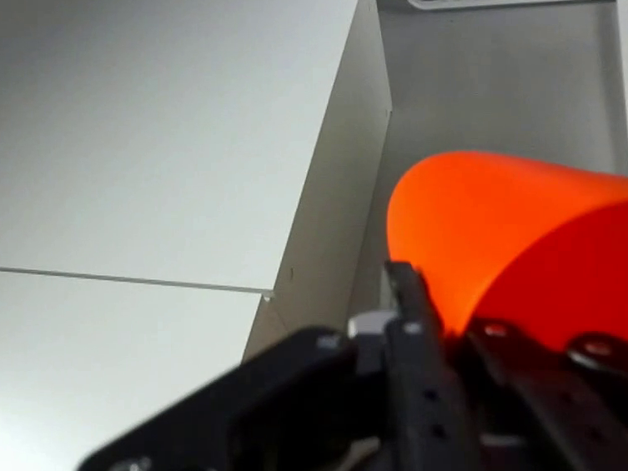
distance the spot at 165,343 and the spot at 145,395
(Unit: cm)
5.4 cm
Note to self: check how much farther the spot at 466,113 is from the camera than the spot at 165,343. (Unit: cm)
50.6 cm
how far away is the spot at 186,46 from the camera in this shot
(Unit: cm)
89.3 cm
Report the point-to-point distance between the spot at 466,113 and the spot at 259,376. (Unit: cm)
105.3 cm
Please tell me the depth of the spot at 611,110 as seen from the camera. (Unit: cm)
102.9 cm
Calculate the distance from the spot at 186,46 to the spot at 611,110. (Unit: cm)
69.4 cm
